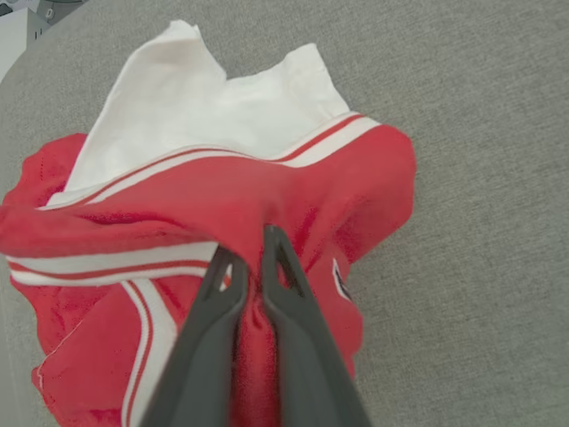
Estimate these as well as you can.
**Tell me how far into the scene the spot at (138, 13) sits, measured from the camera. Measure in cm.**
Maybe 26.2 cm.

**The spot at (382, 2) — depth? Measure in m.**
That's 0.218 m.

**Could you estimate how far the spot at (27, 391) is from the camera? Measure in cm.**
Approximately 23.8 cm.

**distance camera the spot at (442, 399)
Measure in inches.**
It's roughly 7.2 in from the lens.

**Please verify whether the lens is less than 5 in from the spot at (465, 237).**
No

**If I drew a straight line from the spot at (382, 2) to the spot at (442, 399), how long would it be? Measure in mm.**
Around 200 mm.

